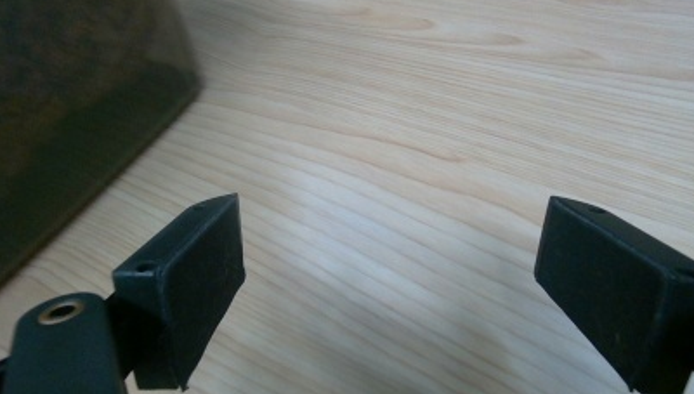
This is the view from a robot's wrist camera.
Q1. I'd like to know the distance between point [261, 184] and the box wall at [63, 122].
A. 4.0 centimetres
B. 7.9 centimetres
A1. B

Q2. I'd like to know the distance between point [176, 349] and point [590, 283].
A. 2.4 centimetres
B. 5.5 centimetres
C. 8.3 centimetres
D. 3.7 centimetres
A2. C

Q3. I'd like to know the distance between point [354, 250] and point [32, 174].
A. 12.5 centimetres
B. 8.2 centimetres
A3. A

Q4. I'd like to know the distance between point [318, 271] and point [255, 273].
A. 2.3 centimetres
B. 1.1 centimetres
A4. A

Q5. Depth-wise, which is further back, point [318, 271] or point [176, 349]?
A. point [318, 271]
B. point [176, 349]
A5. A

